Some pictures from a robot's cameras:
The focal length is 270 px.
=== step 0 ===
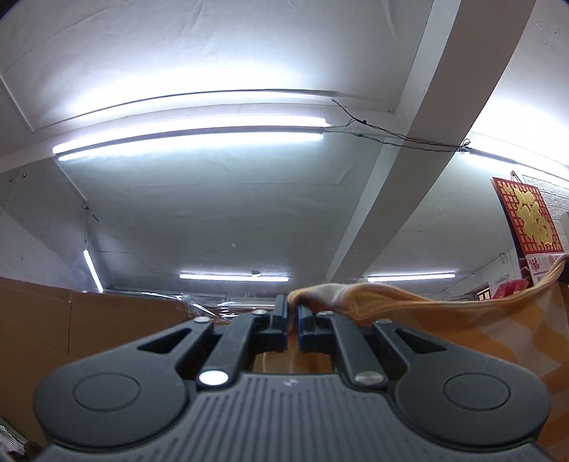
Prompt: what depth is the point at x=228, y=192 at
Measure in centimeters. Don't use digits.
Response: one hundred forty-three centimetres

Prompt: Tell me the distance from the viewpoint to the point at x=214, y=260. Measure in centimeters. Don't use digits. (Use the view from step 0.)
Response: two hundred nineteen centimetres

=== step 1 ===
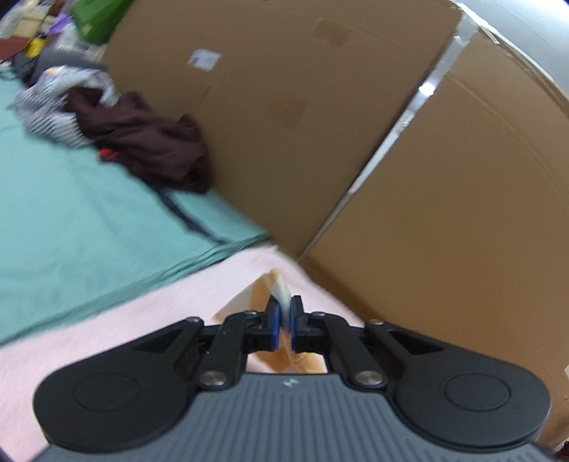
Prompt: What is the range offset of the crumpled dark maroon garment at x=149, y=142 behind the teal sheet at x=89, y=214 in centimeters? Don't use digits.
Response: eleven centimetres

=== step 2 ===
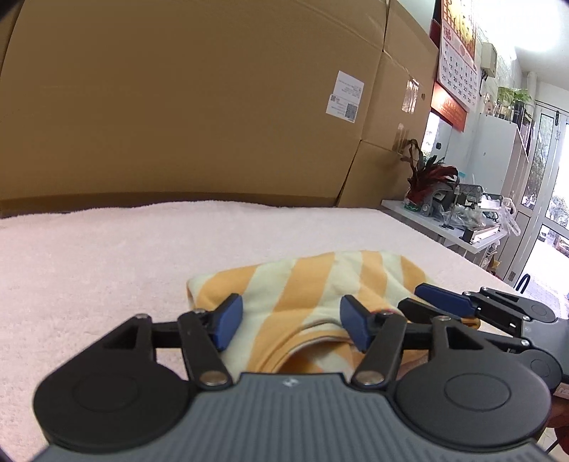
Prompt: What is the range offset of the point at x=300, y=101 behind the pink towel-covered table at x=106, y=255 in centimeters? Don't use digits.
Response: nineteen centimetres

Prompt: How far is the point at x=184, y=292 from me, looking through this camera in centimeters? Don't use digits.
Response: twenty-one centimetres

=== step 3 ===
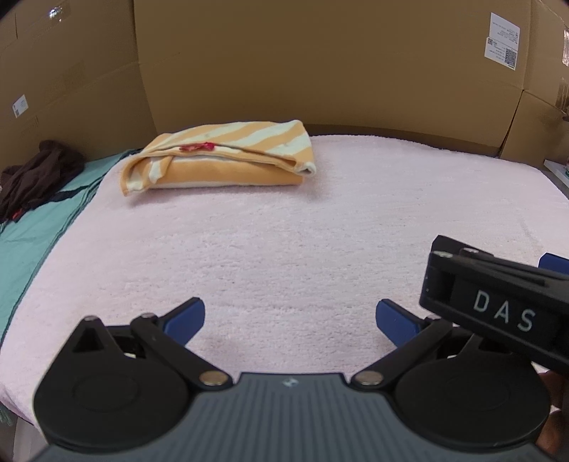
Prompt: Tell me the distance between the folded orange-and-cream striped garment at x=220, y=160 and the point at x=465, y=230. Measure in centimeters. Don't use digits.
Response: twenty-seven centimetres

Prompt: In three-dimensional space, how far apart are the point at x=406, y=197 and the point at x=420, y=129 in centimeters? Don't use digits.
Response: twenty centimetres

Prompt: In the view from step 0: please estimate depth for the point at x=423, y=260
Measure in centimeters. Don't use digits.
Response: two hundred thirty-three centimetres

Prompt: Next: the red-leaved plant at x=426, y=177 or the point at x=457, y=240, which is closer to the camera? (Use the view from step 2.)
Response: the point at x=457, y=240

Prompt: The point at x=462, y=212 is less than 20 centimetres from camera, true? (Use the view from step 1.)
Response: no

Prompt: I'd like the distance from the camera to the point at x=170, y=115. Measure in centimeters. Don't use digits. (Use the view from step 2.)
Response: thirty-one centimetres

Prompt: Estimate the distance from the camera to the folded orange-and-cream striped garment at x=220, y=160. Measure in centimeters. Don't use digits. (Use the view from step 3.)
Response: twenty-seven centimetres

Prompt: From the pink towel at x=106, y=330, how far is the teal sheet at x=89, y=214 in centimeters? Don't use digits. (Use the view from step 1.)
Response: sixteen centimetres

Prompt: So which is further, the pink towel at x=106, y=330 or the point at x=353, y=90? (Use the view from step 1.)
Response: the point at x=353, y=90

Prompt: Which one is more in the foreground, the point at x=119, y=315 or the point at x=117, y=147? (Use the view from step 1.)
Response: the point at x=119, y=315

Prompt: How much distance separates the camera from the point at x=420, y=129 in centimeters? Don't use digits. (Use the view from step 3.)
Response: thirty-nine centimetres

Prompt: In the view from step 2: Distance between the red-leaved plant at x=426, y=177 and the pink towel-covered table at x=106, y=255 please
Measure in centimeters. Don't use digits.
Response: sixty-eight centimetres

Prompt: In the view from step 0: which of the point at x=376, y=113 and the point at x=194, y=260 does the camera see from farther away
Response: the point at x=194, y=260

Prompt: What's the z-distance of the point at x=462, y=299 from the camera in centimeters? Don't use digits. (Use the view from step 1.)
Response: thirty-three centimetres

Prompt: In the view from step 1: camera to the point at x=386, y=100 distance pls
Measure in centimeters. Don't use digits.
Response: thirty-four centimetres

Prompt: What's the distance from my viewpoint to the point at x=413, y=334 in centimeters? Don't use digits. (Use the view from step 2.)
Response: nine centimetres

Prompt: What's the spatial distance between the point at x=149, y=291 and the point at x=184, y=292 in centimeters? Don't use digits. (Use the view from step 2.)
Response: three centimetres

